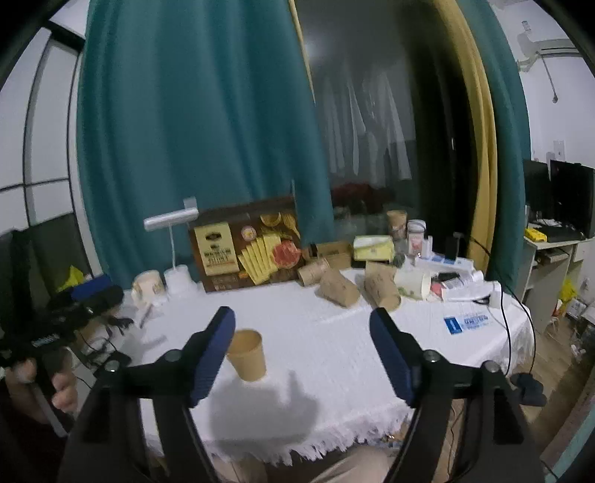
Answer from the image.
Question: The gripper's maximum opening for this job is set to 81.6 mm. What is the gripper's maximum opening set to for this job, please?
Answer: The gripper's maximum opening is set to 81.6 mm.

Question: Tell me how much more distant the spot at (291, 171) is than the cup seen at (247, 355).
Answer: About 0.374 m.

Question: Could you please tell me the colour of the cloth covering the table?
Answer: White

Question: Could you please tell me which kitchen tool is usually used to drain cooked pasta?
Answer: A colander

Question: Quick one: depth of the spot seen at (467, 321)?
Answer: About 0.373 m.

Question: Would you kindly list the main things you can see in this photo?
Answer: I can see a covered table with paper cups, a dark printed box, a small lamp and assorted containers, with curtains, a window and a monitor behind.

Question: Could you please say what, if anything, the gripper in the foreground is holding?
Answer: The gripper's jaws are open and it isn't holding anything.

